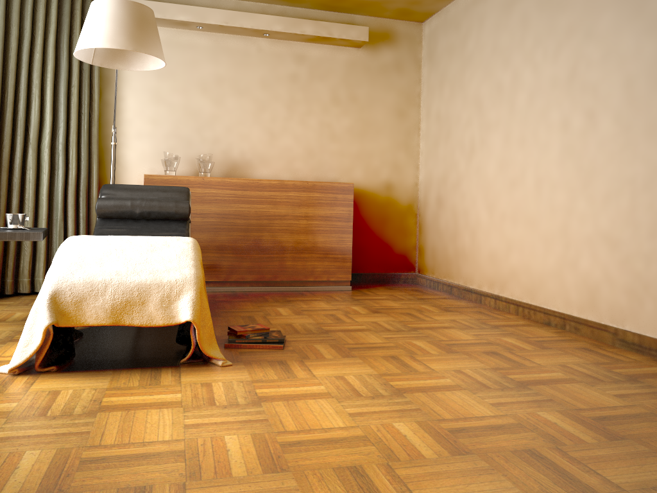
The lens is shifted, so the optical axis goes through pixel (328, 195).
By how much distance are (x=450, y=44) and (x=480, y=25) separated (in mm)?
492

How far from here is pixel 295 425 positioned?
68.4 inches

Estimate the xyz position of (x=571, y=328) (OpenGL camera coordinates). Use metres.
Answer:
(1.40, -0.77, -3.27)

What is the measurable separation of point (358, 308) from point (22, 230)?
2110 mm

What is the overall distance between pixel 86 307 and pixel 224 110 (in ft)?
9.61

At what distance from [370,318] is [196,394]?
1.68 metres

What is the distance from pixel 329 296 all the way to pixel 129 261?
217 centimetres

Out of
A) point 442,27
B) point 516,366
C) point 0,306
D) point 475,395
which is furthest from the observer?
point 442,27

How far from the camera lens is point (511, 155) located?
12.9 feet

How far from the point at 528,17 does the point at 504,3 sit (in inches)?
13.6

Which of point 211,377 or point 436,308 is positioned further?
point 436,308

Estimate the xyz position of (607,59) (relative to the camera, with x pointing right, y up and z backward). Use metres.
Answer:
(1.51, 0.74, -3.08)

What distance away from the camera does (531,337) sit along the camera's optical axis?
122 inches

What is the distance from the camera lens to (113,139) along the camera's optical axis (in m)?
3.99

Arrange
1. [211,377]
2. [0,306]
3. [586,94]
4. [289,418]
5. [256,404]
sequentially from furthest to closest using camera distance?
[0,306] → [586,94] → [211,377] → [256,404] → [289,418]

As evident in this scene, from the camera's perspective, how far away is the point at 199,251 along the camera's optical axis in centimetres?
267

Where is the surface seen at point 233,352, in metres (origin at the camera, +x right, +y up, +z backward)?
(-0.44, -0.72, -2.60)

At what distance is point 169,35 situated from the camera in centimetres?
479

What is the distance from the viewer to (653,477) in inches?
57.5

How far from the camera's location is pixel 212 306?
12.4ft

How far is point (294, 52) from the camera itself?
507 centimetres

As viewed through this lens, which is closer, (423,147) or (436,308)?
(436,308)
